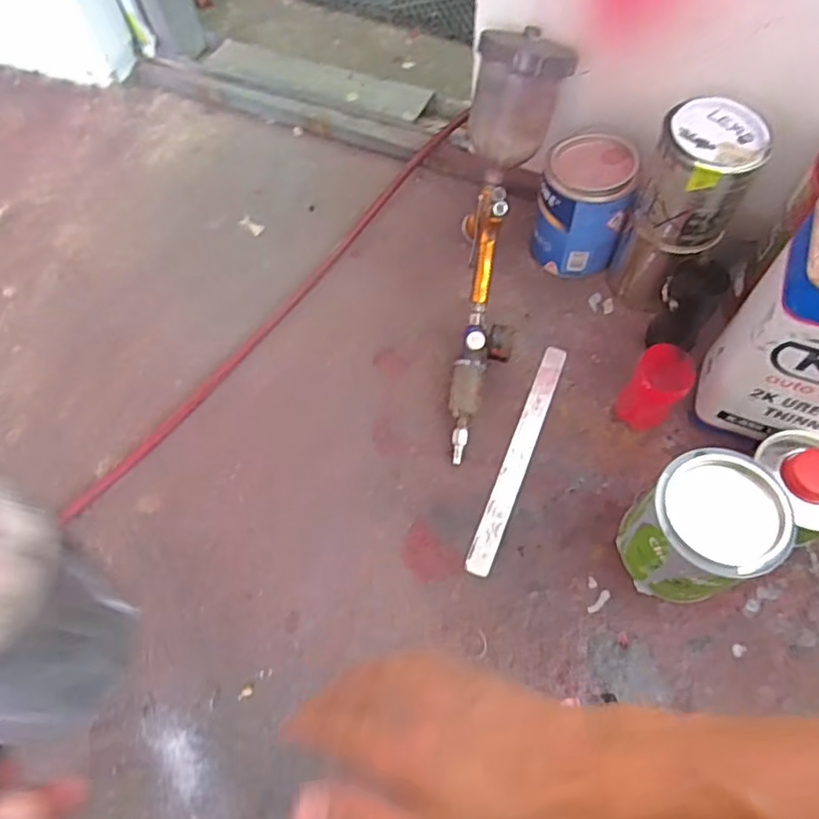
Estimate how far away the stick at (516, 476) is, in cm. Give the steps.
Opposite edges: (557, 348), (473, 576)
Real span ~ 27.0 cm
Span in the image = sqrt((557 - 473)**2 + (576 - 348)**2) = 243 px
Focal length ~ 600 px
Depth = focal length * real span / span in the image = 600 * 27.0 / 243 = 66.7 cm
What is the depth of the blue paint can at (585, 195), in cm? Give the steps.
Opposite edges: (597, 132), (572, 277)
Real span ~ 18.0 cm
Span in the image = sqrt((597 - 572)**2 + (277 - 132)**2) = 147 px
Depth = focal length * real span / span in the image = 600 * 18.0 / 147 = 73.5 cm
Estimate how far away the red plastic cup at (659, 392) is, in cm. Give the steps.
Opposite edges: (681, 349), (630, 428)
Real span ~ 10.0 cm
Span in the image = sqrt((681 - 630)**2 + (428 - 349)**2) = 94 px
Depth = focal length * real span / span in the image = 600 * 10.0 / 94 = 63.8 cm
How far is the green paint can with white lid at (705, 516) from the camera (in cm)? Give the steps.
Opposite edges: (617, 530), (796, 529)
Real span ~ 16.3 cm
Span in the image = sqrt((796 - 617)**2 + (530 - 529)**2) = 179 px
Depth = focal length * real span / span in the image = 600 * 16.3 / 179 = 54.6 cm
